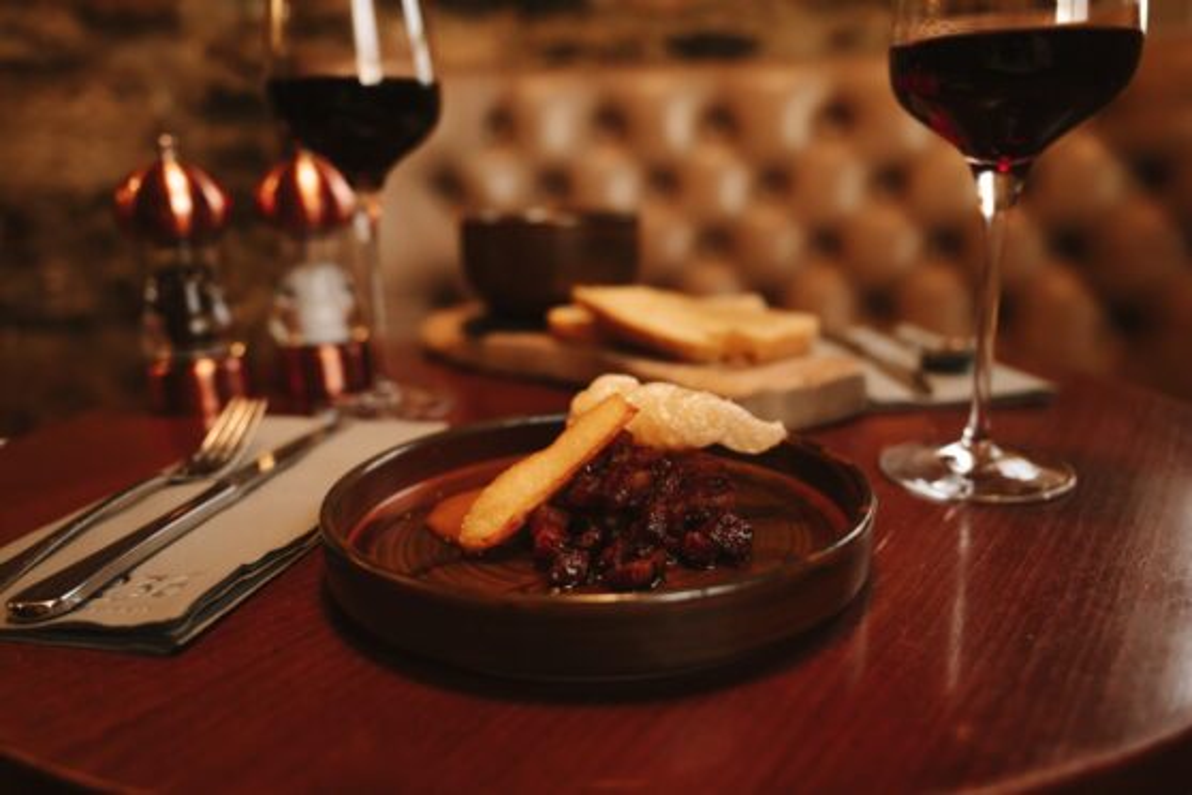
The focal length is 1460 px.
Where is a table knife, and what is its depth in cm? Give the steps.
Location: (154, 533)
Endpoints: (13, 618), (338, 422)
Span in the image = sqrt((338 - 13)^2 + (618 - 422)^2) = 380 px
True span ≈ 12.5 cm
Depth = focal length * true span / span in the image = 1460 * 12.5 / 380 = 48.0 cm
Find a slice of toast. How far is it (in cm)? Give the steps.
Location: (697, 325)
Endpoints: (575, 302), (812, 340)
Span in the image = sqrt((812 - 575)^2 + (340 - 302)^2) = 240 px
True span ≈ 11.3 cm
Depth = focal length * true span / span in the image = 1460 * 11.3 / 240 = 68.7 cm
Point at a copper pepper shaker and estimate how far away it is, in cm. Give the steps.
Location: (182, 285)
Endpoints: (163, 135), (204, 415)
Span in the image = sqrt((204 - 163)^2 + (415 - 135)^2) = 283 px
True span ≈ 13.5 cm
Depth = focal length * true span / span in the image = 1460 * 13.5 / 283 = 69.6 cm
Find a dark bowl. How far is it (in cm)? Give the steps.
Location: (545, 257)
Endpoints: (464, 268), (637, 244)
Span in the image = sqrt((637 - 464)^2 + (268 - 244)^2) = 175 px
True span ≈ 9.1 cm
Depth = focal length * true span / span in the image = 1460 * 9.1 / 175 = 75.9 cm
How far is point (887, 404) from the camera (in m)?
0.66
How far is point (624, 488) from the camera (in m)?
0.48
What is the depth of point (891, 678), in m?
0.43
